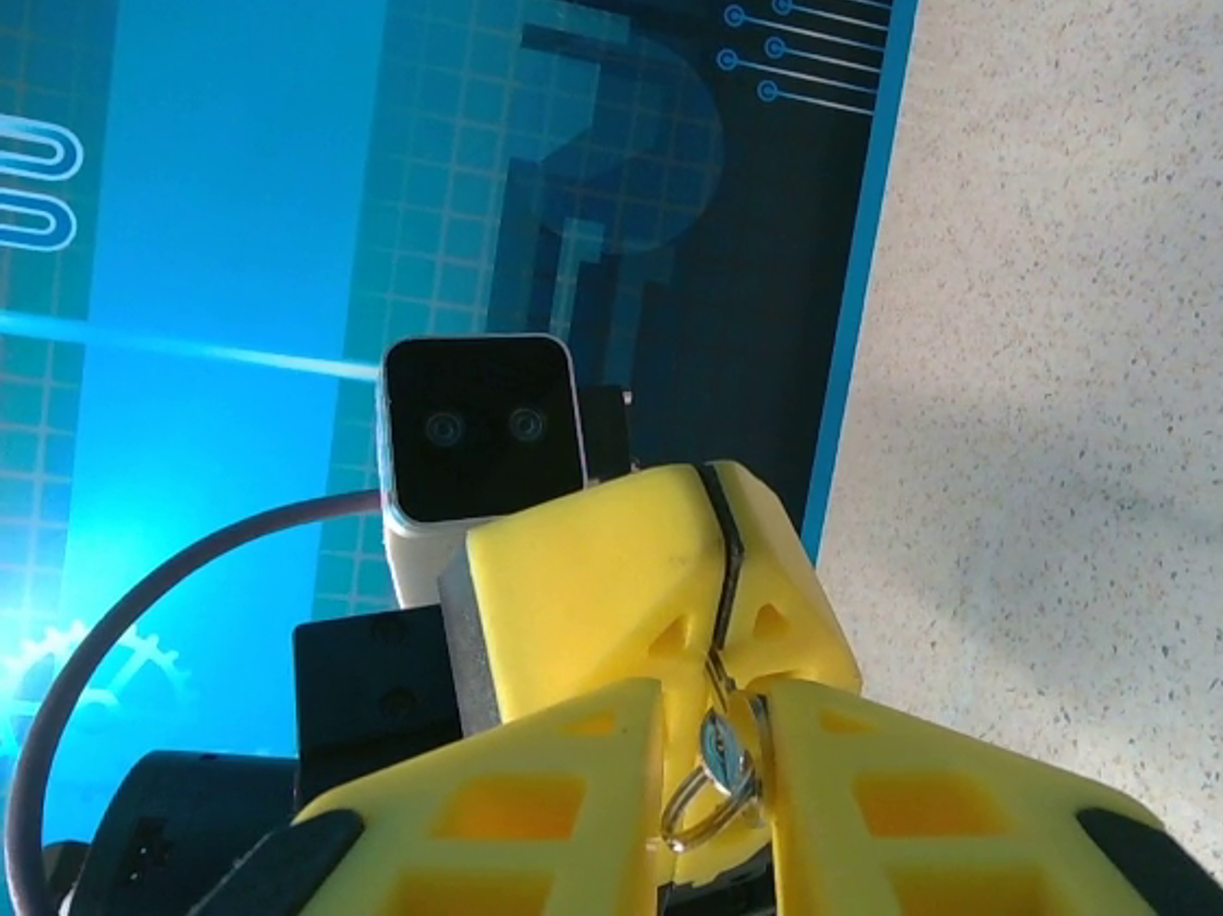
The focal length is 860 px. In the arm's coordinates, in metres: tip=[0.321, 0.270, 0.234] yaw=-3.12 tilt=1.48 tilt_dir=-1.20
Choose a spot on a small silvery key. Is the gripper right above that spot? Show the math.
Small silvery key: at (721, 740)
Spot straight below the gripper: right of the picture
Gap right in the picture ~ -0.014 m
Gap up in the picture ~ 0.003 m
Picture right, in the arm's axes = (cos(yaw), sin(yaw)) = (cos(-3.12), sin(-3.12)) = (-1.000, -0.022)
Picture up, in the arm's axes = (-sin(yaw), cos(yaw)) = (0.022, -1.000)
Move = gap right * picture right + gap up * picture up = -0.014 * (-1.000, -0.022) + 0.003 * (0.022, -1.000) = (0.014, -0.003) m
Goal = tip + move = (0.321, 0.270) + (0.014, -0.003) = (0.335, 0.267) m
Distance to move = sqrt(0.014**2 + (-0.003)**2) = 0.014 m
Lined up (within 0.02 m)? 0.014 < 0.02, so yes
